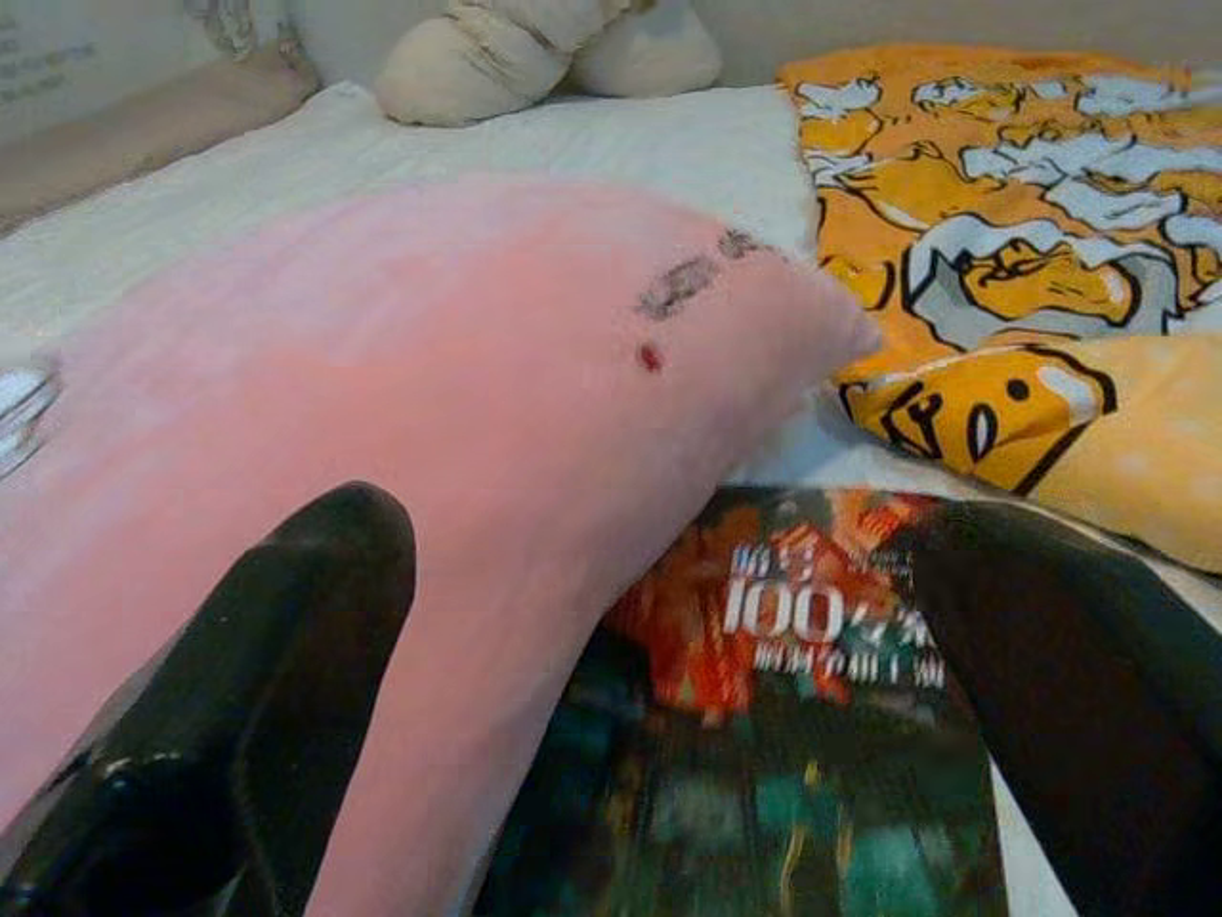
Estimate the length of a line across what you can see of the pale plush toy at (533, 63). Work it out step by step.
True span ~ 45.4 cm
Edge pixels: (386, 63), (720, 63)
Span in pixels = 720 - 386 = 334 px
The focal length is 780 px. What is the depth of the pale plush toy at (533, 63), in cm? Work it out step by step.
Distance from the camera = focal length * true span / span in pixels = 780 * 45.4 / 334 = 106.0 cm
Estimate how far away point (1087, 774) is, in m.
0.07
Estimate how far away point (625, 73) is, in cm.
104.4
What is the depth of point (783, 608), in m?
0.28
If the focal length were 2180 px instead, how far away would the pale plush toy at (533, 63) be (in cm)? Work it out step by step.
Distance from the camera = focal length * true span / span in pixels = 2180 * 45.4 / 334 = 296.3 cm
